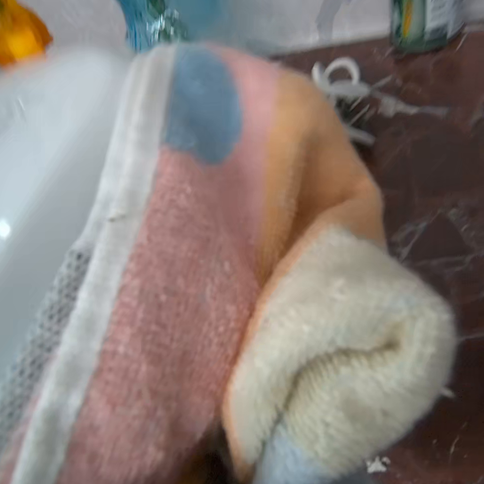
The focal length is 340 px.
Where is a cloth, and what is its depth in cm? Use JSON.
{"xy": [251, 323], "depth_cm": 7.1}
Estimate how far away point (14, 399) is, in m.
0.061
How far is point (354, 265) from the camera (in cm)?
6.4
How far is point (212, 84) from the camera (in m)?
0.083
